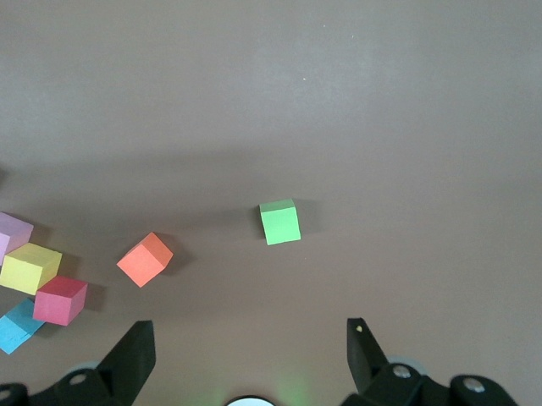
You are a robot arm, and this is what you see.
In a horizontally flipped copy of this photo, which side would the green cube at x=279, y=215 be on compared with the orange block at x=149, y=257, left or right?
Left.
Should a hand pushing the orange block at x=149, y=257 toward the gripper rest on its right side, camera's view?
No.
